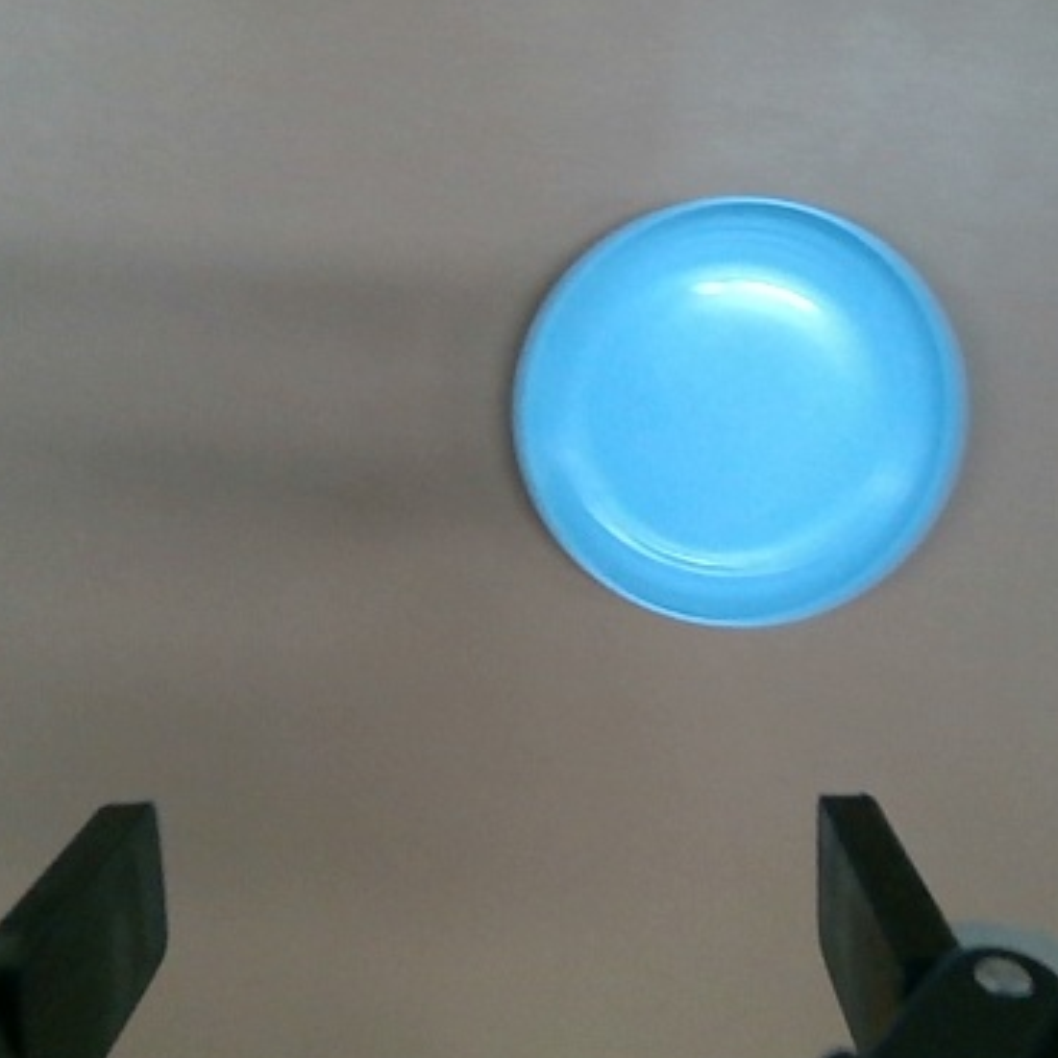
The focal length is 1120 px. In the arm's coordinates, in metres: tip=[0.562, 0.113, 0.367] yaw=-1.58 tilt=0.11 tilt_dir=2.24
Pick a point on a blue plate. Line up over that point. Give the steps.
Blue plate: pixel (742, 402)
Going straight down, the gripper lands at: (600, 394)
Gap right in the picture ≈ 0.065 m
Gap up in the picture ≈ -0.004 m
Picture right, in the arm's axes = (cos(yaw), sin(yaw)) = (cos(-1.58), sin(-1.58)) = (-0.009, -1.000)
Picture up, in the arm's axes = (-sin(yaw), cos(yaw)) = (1.000, -0.009)
Move = gap right · picture right + gap up · picture up = 0.065 · (-0.009, -1.000) + (-0.004) · (1.000, -0.009) = (-0.005, -0.065) m
New position = tip + move = (0.562, 0.113) + (-0.005, -0.065) = (0.557, 0.048) m
Length of the move = √((-0.005)² + (-0.065)²) = 0.065 m
Lined up before the move (within 0.02 m)? 0.065 ≥ 0.02, so no
